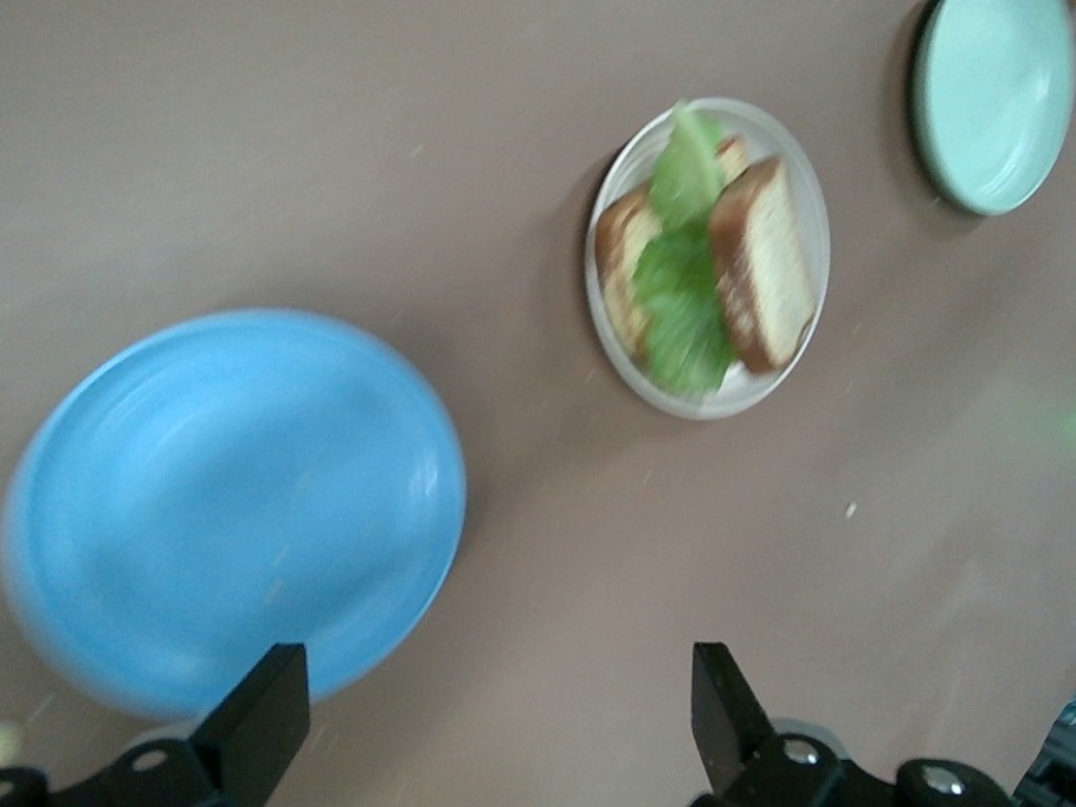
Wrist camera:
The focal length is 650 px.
From the lens, the bread slice at (764, 284) is about 0.341 meters away.
At full length, the bread slice at (764, 284) measures close to 0.106 meters.
